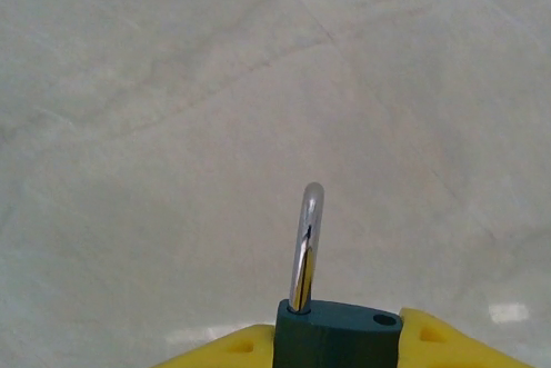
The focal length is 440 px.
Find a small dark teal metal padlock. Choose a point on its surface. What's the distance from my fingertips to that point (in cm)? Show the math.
Where the fingertips would meet: pixel (330, 344), depth: about 9.3 cm
Small dark teal metal padlock: pixel (334, 361), depth: about 7.4 cm
Forward = object depth - fingertip depth = 7.4 - 9.3 = -1.9 cm
Right of the fingertips: about 0.0 cm
Down from the fingertips: about -0.4 cm
Distance = sqrt(forward^2 + right^2 + down^2) = sqrt((-1.9)^2 + 0.0^2 + (-0.4)^2) = 1.9 cm
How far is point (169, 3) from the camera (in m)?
0.143
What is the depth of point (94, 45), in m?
0.151
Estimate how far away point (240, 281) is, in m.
0.168
